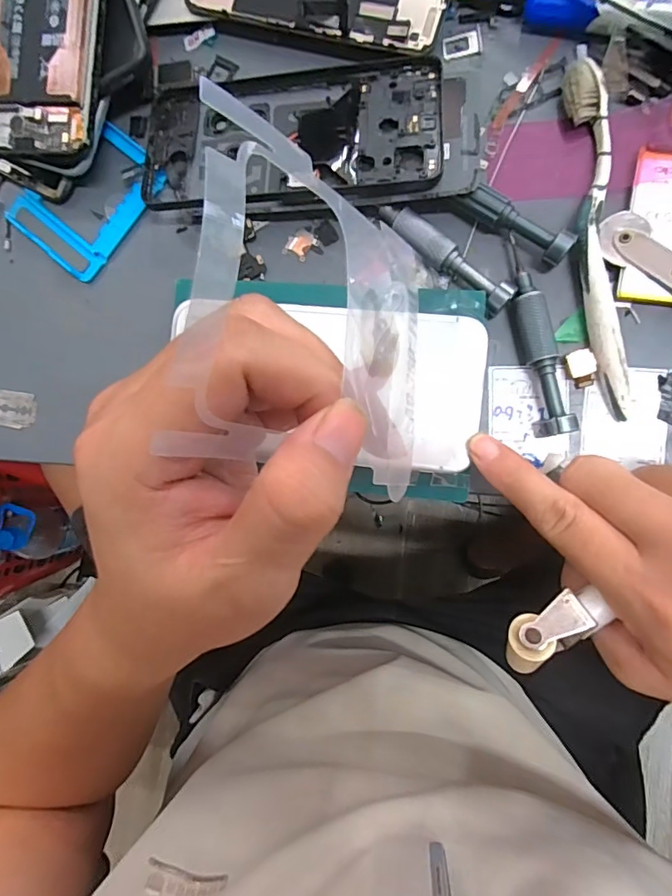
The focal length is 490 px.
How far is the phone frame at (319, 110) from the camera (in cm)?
26.9
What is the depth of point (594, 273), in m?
0.24
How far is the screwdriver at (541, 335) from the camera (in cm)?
24.8
